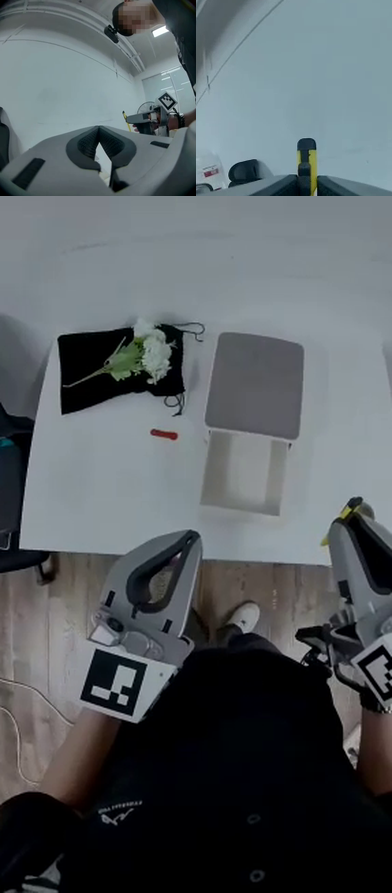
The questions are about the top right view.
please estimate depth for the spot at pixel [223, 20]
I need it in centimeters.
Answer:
164.3 centimeters
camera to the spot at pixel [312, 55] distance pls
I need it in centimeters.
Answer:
77.9 centimeters
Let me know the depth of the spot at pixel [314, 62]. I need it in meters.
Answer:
0.765 meters
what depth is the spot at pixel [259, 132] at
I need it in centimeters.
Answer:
105.9 centimeters
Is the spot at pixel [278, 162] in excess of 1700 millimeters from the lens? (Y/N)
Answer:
N
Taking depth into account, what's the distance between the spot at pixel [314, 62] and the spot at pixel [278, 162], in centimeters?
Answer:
68.7 centimeters
